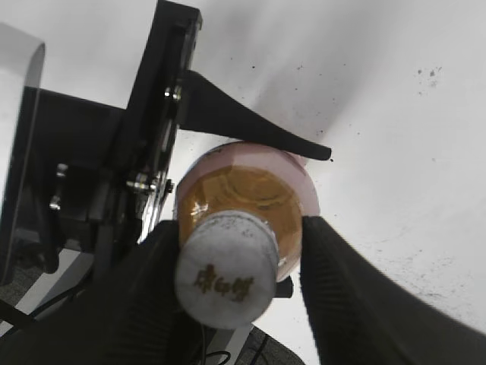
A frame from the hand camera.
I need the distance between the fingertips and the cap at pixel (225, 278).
0.022 m
